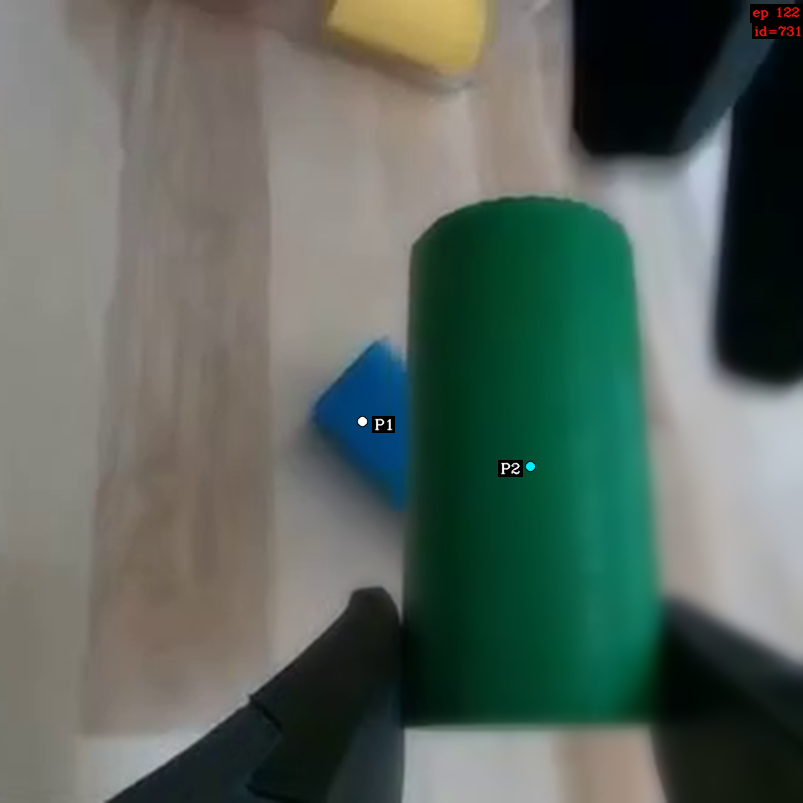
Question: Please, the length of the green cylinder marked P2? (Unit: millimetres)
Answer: 59

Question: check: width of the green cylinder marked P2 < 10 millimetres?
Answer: Nope.

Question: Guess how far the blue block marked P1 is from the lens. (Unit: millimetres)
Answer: 242

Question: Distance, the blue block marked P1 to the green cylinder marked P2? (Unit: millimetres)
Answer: 155

